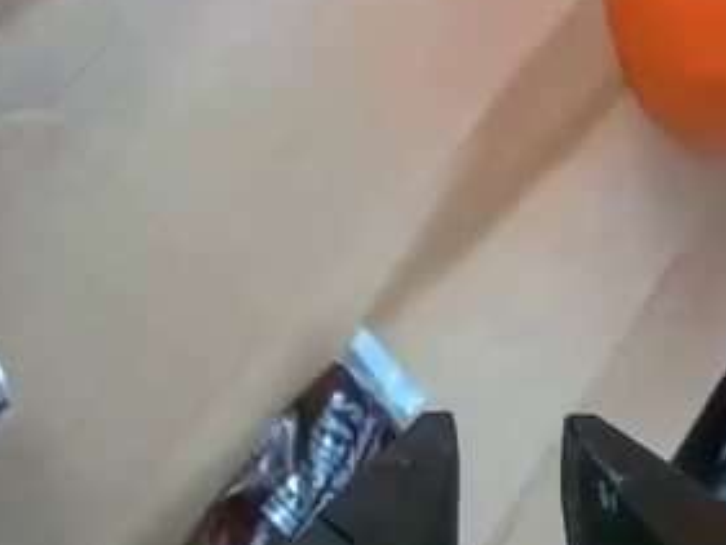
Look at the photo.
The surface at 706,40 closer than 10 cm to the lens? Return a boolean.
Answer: False
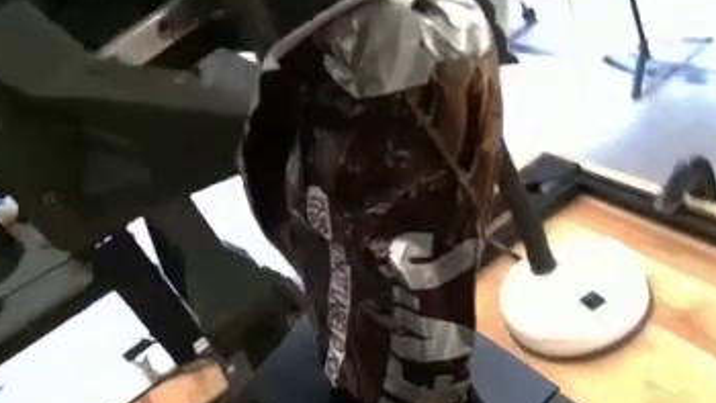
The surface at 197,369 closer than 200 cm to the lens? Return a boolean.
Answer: True
